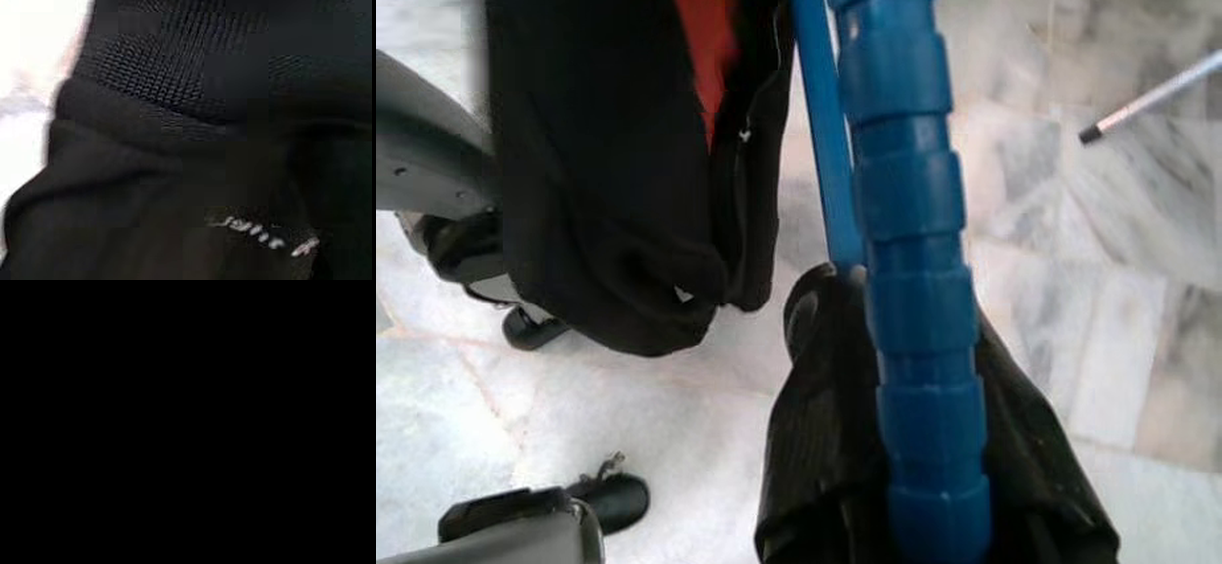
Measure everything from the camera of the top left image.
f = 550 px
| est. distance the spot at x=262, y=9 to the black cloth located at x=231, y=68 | 1.1 cm |
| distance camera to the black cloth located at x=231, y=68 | 9.3 cm |
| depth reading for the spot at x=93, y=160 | 9.7 cm |
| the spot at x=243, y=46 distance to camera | 9.4 cm |
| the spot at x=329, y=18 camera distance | 9.7 cm |
